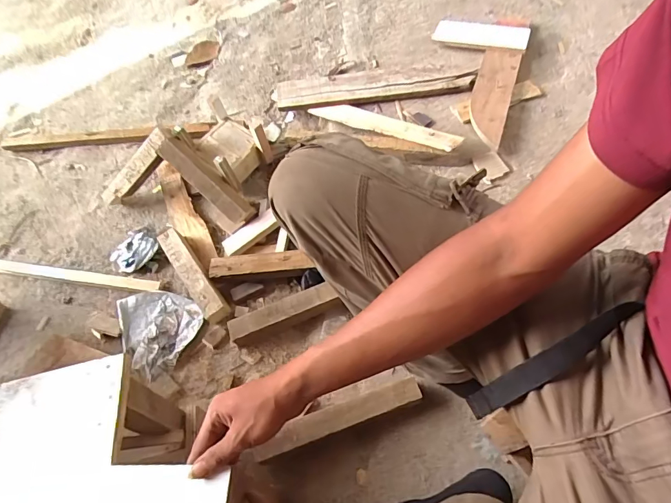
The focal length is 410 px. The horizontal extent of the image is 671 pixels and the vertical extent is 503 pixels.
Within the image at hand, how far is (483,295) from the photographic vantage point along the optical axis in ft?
1.16

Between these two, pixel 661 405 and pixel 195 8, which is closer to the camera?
pixel 661 405

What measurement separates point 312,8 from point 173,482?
143.4 centimetres

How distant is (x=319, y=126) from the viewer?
110.6 centimetres

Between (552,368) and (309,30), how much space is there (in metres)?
1.30

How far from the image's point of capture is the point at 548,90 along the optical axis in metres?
1.07

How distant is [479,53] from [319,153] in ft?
3.15

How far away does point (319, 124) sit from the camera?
1.11 m

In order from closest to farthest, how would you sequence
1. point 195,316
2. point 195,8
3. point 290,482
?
point 290,482 → point 195,316 → point 195,8

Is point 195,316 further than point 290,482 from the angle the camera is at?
Yes

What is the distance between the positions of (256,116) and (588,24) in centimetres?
104.4

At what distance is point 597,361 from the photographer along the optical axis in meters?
0.37

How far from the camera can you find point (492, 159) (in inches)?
37.86

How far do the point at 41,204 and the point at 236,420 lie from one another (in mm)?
971

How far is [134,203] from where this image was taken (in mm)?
1033

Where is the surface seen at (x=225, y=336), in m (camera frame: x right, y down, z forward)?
(-0.215, 0.168, 0.821)

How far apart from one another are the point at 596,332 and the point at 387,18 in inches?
50.41

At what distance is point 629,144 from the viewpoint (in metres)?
0.24

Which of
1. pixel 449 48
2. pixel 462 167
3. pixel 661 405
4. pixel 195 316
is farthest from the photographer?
pixel 449 48

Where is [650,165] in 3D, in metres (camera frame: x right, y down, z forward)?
(0.191, -0.052, 0.244)

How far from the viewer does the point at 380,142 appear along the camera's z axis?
3.201 feet

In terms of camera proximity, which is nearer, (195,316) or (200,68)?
(195,316)

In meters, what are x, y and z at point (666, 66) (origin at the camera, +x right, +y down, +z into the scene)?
(0.181, -0.102, 0.218)
